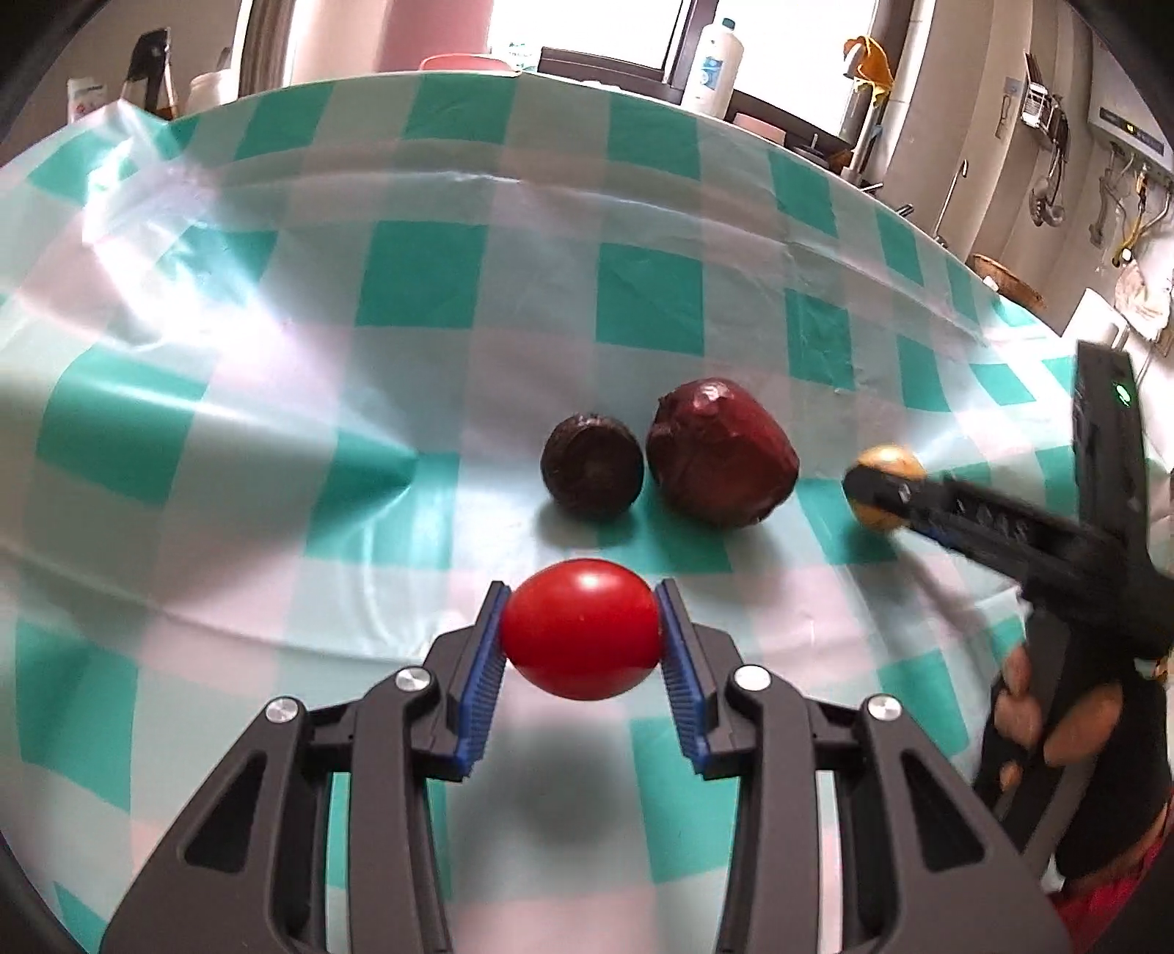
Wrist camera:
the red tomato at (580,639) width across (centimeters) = 4
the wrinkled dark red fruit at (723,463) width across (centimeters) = 6
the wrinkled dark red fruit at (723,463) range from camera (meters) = 0.17
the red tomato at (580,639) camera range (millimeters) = 93
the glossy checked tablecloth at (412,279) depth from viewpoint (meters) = 0.18
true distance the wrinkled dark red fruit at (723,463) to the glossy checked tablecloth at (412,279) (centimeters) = 16
